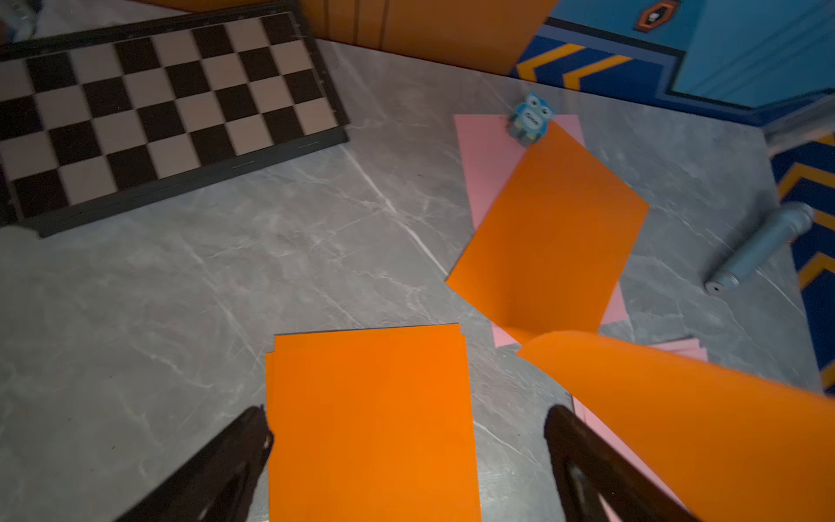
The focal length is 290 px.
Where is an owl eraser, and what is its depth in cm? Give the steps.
Pixel: (531, 117)
Endpoints: (516, 138), (546, 102)
Apparent span = sqrt((546 - 516)**2 + (138 - 102)**2) = 47 px
Real span ~ 6.8 cm
Distance from the camera = focal length * real span / apparent span = 290 * 6.8 / 47 = 42.0 cm
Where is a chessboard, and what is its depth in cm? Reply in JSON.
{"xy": [167, 113], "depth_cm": 28.8}
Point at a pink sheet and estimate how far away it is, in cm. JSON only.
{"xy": [484, 172], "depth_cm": 40.1}
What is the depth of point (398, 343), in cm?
33.5
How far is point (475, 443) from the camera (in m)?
0.34
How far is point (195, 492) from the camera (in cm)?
6.4
